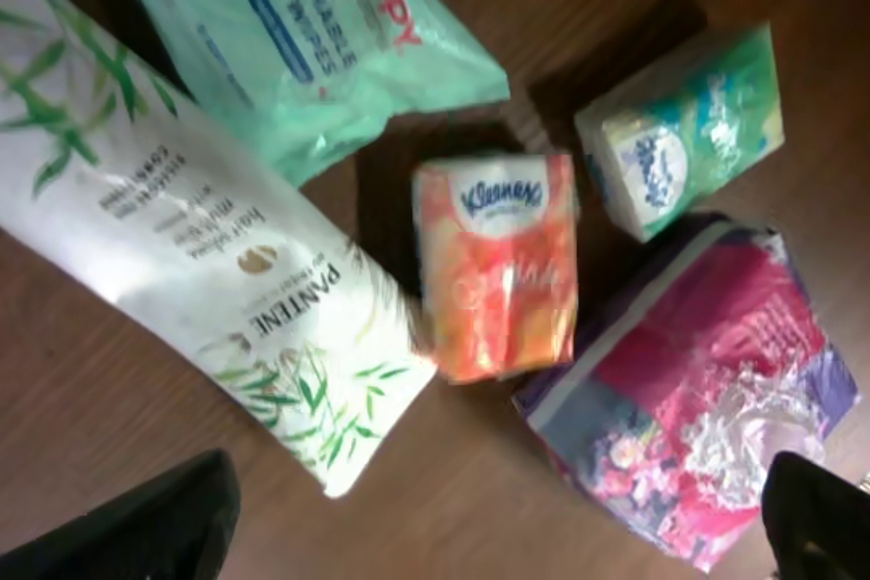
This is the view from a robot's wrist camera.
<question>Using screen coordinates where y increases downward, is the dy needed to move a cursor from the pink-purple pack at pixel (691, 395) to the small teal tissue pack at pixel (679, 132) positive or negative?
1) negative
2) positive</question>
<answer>1</answer>
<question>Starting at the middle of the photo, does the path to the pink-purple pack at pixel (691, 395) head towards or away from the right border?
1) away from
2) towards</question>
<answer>2</answer>
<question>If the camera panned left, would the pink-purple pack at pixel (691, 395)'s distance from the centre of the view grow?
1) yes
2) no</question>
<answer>1</answer>
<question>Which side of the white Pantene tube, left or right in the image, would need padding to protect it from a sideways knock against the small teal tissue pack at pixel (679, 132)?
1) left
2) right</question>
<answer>2</answer>
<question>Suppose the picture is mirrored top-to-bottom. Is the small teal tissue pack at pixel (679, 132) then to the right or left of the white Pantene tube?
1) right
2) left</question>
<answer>1</answer>
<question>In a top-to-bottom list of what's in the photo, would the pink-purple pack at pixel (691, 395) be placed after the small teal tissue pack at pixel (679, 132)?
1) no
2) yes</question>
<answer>2</answer>
